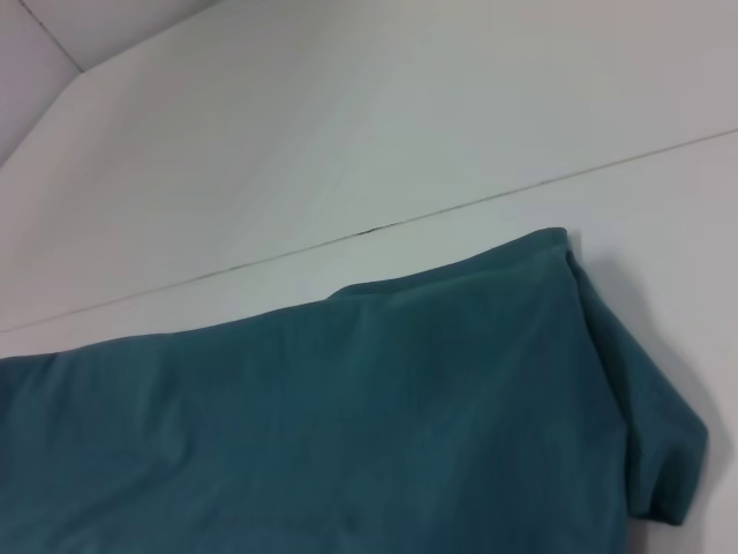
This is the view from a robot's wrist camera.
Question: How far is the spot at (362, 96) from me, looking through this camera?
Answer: approx. 0.574 metres

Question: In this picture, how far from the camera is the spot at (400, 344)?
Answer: approx. 0.337 metres

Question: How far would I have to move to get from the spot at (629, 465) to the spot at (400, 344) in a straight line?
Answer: approx. 0.126 metres

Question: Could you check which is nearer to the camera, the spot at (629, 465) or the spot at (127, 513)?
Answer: the spot at (629, 465)

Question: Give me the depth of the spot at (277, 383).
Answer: approx. 0.379 metres

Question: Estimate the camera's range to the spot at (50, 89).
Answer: approx. 1.108 metres

